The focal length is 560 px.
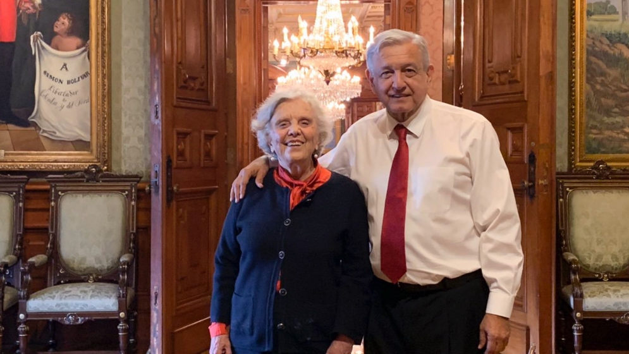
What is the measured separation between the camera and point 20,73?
150 inches

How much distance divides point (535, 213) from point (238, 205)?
1.83m

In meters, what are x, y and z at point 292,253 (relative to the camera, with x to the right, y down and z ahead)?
(-0.07, 0.23, 1.65)

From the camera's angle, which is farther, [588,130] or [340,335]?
[588,130]

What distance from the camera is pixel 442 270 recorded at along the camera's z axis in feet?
5.56

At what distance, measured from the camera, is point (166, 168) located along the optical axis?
9.92 ft

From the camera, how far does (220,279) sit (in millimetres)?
1797

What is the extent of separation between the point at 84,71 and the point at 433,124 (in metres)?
2.88

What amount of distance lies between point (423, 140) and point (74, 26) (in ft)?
9.76

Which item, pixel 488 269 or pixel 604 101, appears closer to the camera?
pixel 488 269

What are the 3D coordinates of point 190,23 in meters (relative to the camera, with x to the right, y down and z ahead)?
(-0.73, -0.91, 3.29)

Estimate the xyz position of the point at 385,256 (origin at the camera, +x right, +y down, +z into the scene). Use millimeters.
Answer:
(221, 245, 1721)

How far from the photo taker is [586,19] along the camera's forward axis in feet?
12.3

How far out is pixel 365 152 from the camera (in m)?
1.89

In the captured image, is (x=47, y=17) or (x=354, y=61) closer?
(x=47, y=17)

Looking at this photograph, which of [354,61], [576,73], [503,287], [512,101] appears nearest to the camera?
[503,287]

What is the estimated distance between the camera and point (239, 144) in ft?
14.4

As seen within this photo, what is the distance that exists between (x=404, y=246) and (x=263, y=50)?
387 cm

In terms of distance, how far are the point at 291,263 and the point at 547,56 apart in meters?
1.95

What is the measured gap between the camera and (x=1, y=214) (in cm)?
362

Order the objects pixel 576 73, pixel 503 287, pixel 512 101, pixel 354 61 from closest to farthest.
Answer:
pixel 503 287 < pixel 512 101 < pixel 576 73 < pixel 354 61

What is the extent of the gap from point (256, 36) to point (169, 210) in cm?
201

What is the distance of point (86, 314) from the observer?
10.7 feet
